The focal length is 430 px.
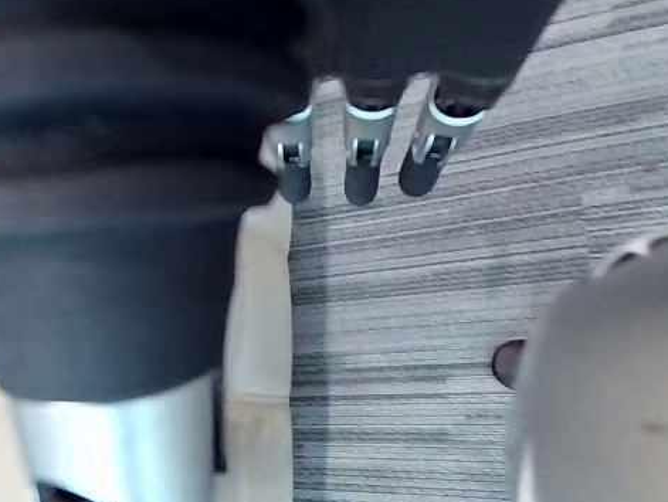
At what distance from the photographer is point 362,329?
1.860 feet

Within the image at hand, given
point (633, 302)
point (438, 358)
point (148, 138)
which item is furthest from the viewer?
point (438, 358)

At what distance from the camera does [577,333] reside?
0.282 feet

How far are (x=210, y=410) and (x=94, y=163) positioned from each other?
0.134ft

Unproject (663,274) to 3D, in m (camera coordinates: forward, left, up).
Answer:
(0.080, -0.057, -0.004)

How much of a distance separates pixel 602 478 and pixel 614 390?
0.015m

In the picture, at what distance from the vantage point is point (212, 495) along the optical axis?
7.3 cm

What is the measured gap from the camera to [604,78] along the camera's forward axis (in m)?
0.590

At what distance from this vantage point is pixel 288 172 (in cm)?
17.0

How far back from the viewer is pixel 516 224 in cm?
54.9

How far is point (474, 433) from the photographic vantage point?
49.0cm

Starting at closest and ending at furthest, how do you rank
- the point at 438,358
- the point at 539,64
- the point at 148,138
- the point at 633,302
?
1. the point at 148,138
2. the point at 633,302
3. the point at 438,358
4. the point at 539,64

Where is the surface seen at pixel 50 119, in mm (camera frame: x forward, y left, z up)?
(42, 29, 13)

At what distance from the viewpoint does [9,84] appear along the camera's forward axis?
40 mm

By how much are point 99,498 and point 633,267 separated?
105 mm

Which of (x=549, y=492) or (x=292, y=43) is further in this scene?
(x=549, y=492)

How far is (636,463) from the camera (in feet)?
0.216

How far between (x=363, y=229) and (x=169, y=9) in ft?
1.886

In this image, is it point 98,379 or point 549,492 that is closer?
point 98,379

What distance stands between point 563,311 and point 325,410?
18.99 inches

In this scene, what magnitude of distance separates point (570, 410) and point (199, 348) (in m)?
0.074

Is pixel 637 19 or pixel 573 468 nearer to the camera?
pixel 573 468

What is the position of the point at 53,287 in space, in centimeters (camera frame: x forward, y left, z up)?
(4.9, 3.4, -0.4)
